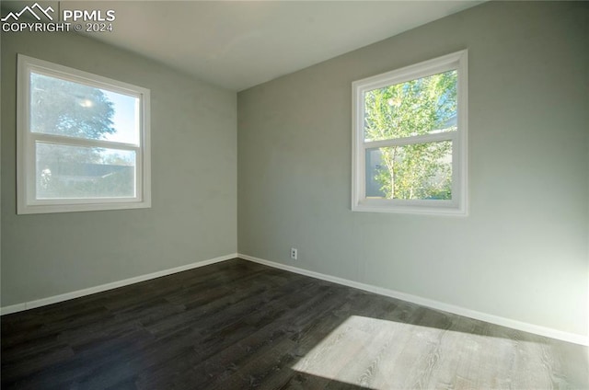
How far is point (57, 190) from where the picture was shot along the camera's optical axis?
2.58 metres

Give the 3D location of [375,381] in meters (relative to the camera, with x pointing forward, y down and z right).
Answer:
(1.51, 1.12, 0.48)

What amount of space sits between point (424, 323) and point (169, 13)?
3.60 meters

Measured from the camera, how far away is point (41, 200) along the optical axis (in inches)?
97.7

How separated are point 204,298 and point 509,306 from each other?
281 centimetres

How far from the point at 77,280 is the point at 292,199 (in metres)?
2.59

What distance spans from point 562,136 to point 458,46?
3.70ft

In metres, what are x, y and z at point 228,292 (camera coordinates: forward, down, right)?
(2.83, 1.10, -0.74)

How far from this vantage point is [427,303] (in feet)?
8.10

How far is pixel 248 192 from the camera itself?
414 centimetres

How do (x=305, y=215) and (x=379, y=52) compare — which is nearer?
(x=379, y=52)

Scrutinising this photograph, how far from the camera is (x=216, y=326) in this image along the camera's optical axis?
83.9 inches

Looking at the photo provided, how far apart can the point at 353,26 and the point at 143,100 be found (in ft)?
8.64

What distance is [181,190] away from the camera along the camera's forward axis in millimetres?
3566

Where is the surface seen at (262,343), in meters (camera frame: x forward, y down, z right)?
(1.88, 1.11, -0.24)

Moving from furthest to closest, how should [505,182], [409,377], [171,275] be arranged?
[171,275] → [505,182] → [409,377]

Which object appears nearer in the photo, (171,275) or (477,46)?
(477,46)

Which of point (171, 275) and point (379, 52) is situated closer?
point (379, 52)

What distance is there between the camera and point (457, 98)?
91.9 inches

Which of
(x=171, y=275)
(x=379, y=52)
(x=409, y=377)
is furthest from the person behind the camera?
(x=171, y=275)

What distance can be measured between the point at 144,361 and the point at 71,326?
97 cm

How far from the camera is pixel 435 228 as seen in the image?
244cm

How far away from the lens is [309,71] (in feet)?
10.9
